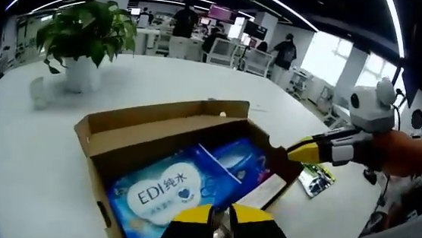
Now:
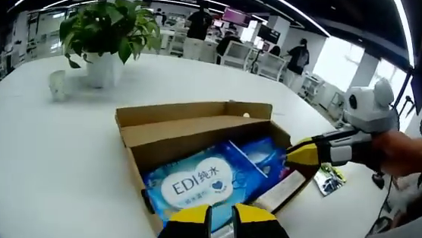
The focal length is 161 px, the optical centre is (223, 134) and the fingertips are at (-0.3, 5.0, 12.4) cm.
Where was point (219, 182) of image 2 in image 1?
[185, 190]
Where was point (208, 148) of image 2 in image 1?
[175, 153]
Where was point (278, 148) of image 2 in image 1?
[256, 149]
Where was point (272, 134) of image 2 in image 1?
[249, 134]
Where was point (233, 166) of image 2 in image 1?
[202, 171]
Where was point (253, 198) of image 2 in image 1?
[224, 207]
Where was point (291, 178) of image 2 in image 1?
[269, 182]
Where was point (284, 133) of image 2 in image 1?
[262, 132]
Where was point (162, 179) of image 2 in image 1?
[128, 187]
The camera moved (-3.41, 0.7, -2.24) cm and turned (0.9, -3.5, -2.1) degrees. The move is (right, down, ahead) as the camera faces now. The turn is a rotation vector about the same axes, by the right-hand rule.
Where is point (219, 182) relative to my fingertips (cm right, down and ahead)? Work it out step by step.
Same point in image 1: (185, 190)
Lens distortion: too large to triangulate
Depth by eye ≈ 22.8 cm
Right of the camera ≈ -0.7 cm
Down from the camera ≈ 7.0 cm
From the fingertips = (right, down, depth) − fingertips = (-0.7, 7.0, 22.8) − (-0.3, 5.0, 12.4) = (-0.4, 2.0, 10.4) cm
Between the fingers? no
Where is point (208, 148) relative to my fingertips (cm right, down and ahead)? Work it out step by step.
Same point in image 1: (175, 153)
Lens distortion: too large to triangulate
Depth by eye ≈ 26.5 cm
Right of the camera = (x − centre x) × depth ÷ focal length = (208 − 223) × 26.5 ÷ 161 = -2.5 cm
Down from the camera = (y − centre y) × depth ÷ focal length = (148 − 134) × 26.5 ÷ 161 = 2.3 cm
From the fingertips = (right, down, depth) − fingertips = (-2.5, 2.3, 26.5) − (-0.3, 5.0, 12.4) = (-2.2, -2.7, 14.1) cm
Between the fingers? no
